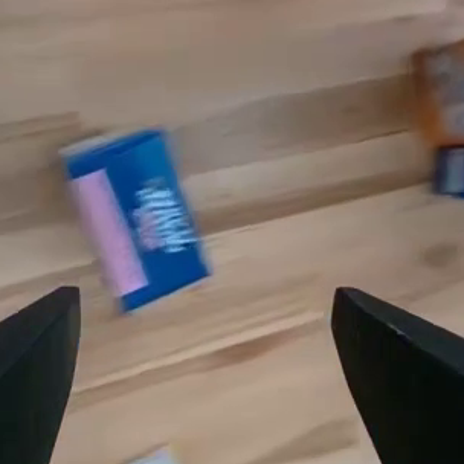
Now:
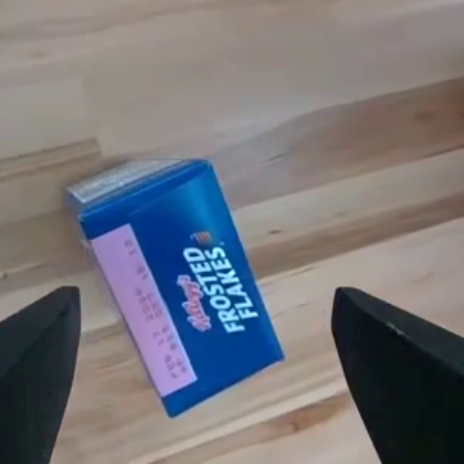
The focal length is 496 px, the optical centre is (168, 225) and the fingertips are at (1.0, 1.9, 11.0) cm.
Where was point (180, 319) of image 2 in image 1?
[138, 240]
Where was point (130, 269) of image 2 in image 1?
[103, 201]
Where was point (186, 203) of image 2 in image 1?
[147, 157]
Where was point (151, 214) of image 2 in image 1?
[121, 162]
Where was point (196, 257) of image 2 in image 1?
[150, 195]
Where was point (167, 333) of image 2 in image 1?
[128, 249]
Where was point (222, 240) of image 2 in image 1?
[172, 185]
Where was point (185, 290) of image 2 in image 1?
[142, 219]
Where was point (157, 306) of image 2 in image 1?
[122, 229]
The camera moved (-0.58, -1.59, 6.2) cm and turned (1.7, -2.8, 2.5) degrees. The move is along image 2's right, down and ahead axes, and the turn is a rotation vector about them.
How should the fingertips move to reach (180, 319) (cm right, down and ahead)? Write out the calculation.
Match in image 1: (138, 240)
Lens distortion: small
With the camera's turn undone = (138, 240) rotated by (-1.7, 2.8, -2.5) degrees = (163, 255)
Shift in y = 255 - 319 = -64 px
Pixels from centre = 255 - 225 = 30 px
Depth = (focal length * move down - pixels from centre * move ahead) / shift = (496 * (-1.59) - 30 * 6.2) / (-64) = (-788.64 - 186) / (-64) = -974.64 / (-64) = 15.2 cm
Right of the camera = (x - centre x) * depth / focal length = (180 - 168) * 15.2 / 496 = 0.4 cm
Down from the camera = (y - centre y) * depth / focal length = (319 - 225) * 15.2 / 496 = 2.9 cm
Offset = (right, down, depth) - fingertips = (0.4, 2.9, 15.2) - (1.0, 1.9, 11.0) = (-0.6, 1.0, 4.2) cm
Between the fingers? no
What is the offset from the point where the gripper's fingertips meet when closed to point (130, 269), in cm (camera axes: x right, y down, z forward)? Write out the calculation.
Match in image 1: (103, 201)
Lens distortion: small
With the camera's turn undone = (103, 201) rotated by (-1.7, 2.8, -2.5) degrees = (127, 218)
Shift in y = 218 - 269 = -51 px
Pixels from centre = 218 - 225 = -7 px
Depth = (focal length * move down - pixels from centre * move ahead) / shift = (496 * (-1.59) - (-7) * 6.2) / (-51) = (-788.64 - (-43.4)) / (-51) = -745.24 / (-51) = 14.6 cm
Right of the camera = (x - centre x) * depth / focal length = (130 - 168) * 14.6 / 496 = -1.1 cm
Down from the camera = (y - centre y) * depth / focal length = (269 - 225) * 14.6 / 496 = 1.3 cm
Offset = (right, down, depth) - fingertips = (-1.1, 1.3, 14.6) - (1.0, 1.9, 11.0) = (-2.1, -0.6, 3.6) cm
Between the fingers? no
